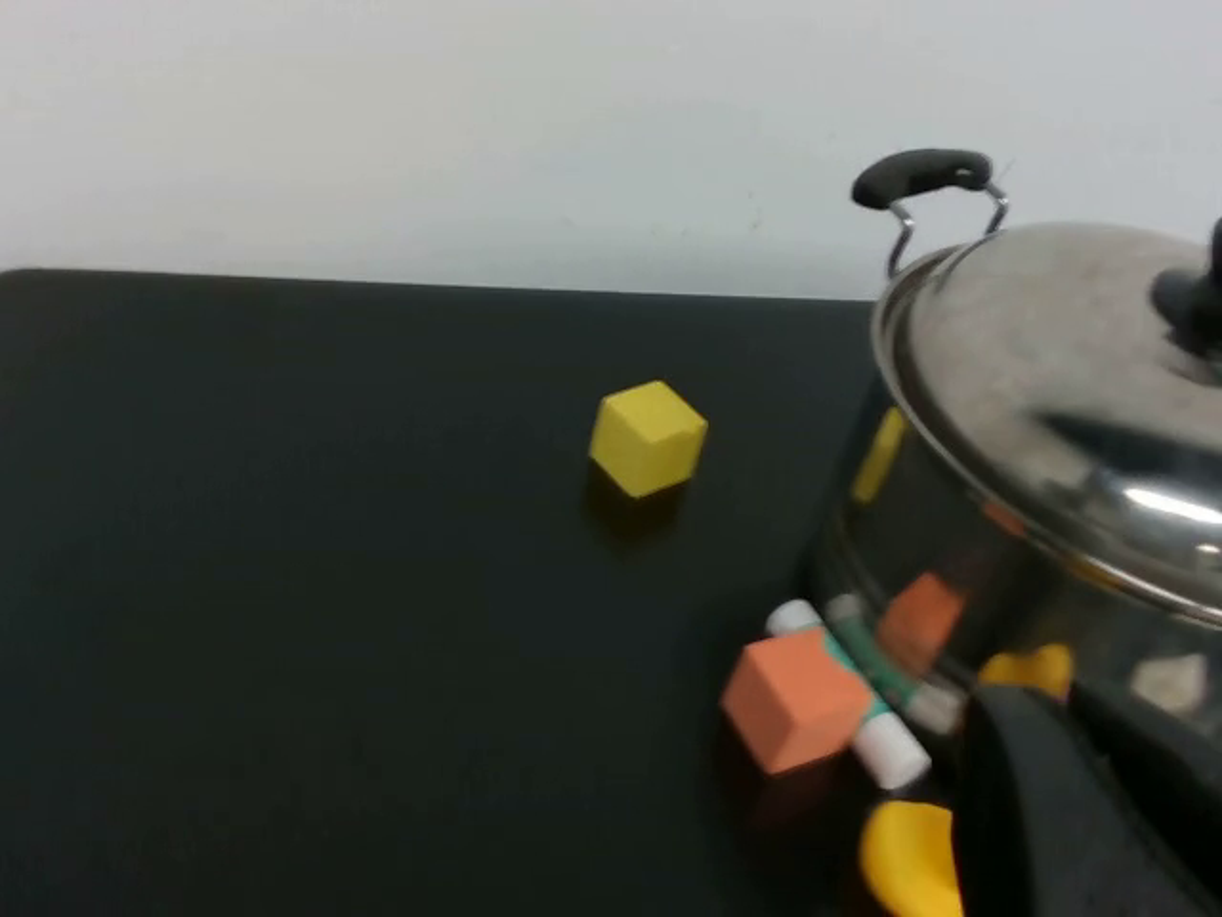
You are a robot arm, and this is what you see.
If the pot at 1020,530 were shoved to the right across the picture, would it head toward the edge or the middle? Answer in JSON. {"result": "the edge"}
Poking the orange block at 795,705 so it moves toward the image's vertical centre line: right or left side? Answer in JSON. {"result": "right"}
